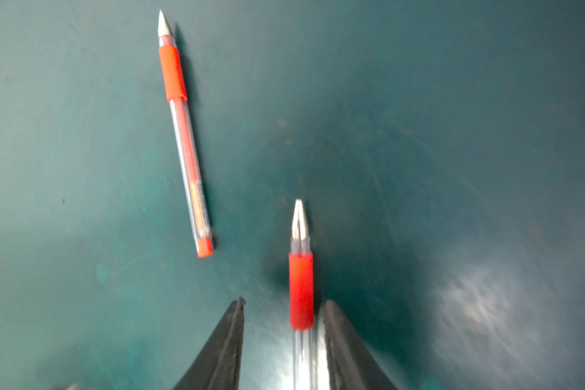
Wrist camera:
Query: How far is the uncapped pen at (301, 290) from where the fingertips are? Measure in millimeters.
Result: About 13 mm straight-line.
